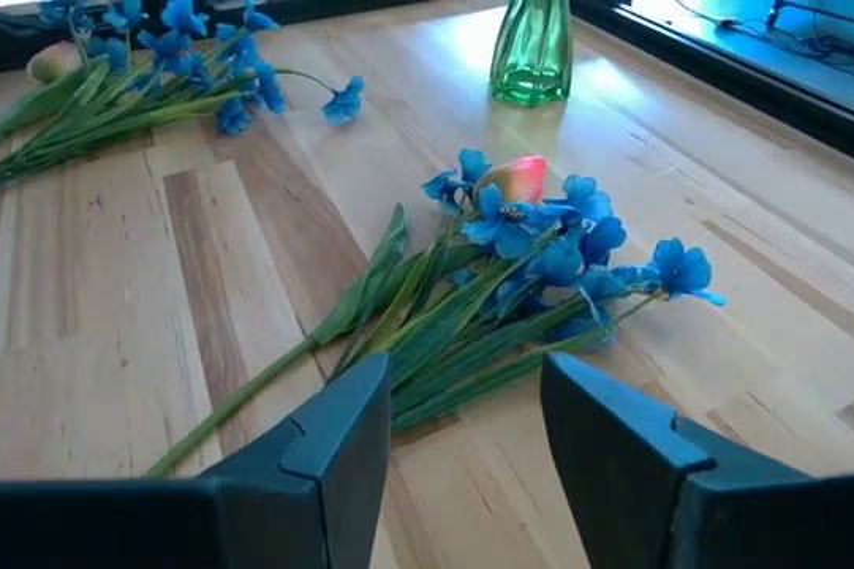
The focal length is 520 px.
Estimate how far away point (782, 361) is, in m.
0.222
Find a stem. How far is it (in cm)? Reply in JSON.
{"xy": [245, 392], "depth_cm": 20.8}
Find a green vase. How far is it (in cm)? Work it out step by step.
Position in the image: (530, 71)
Edges: (494, 52), (571, 52)
Size in the image = 571 - 494 = 77 px
Physical size ≈ 5.6 cm
Depth = focal length * physical size / size in the image = 520 * 5.6 / 77 = 37.8 cm
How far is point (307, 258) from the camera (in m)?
0.266
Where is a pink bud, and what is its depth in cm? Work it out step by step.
Position in the image: (56, 62)
Edges: (30, 75), (76, 50)
Size in the image = sqrt((76 - 30)^2 + (75 - 50)^2) = 52 px
Physical size ≈ 3.7 cm
Depth = focal length * physical size / size in the image = 520 * 3.7 / 52 = 37.0 cm
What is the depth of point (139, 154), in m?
0.335
